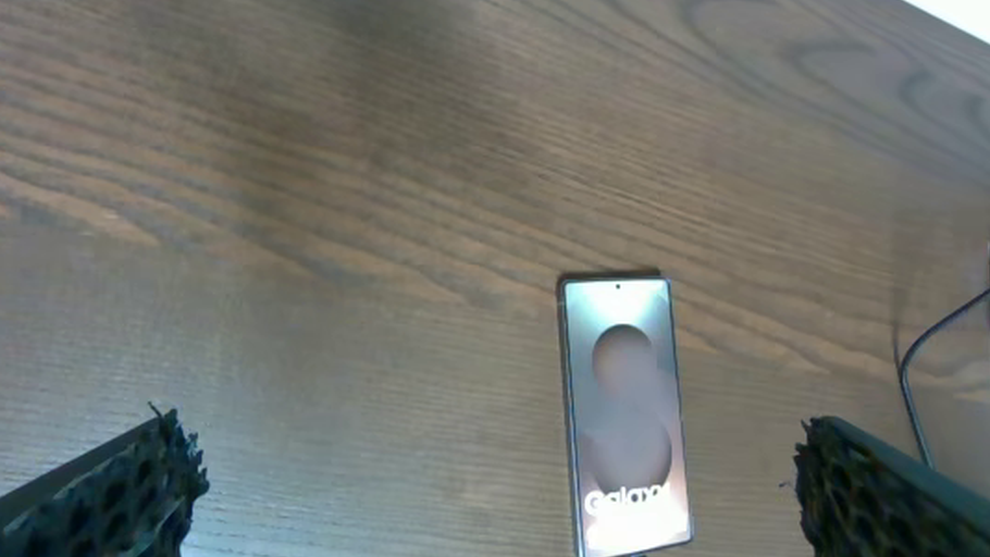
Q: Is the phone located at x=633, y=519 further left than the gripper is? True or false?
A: false
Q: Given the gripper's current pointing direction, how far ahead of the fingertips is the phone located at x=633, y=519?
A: roughly 6.8 inches
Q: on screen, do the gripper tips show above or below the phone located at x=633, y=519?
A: above
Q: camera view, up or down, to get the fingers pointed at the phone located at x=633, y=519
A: down
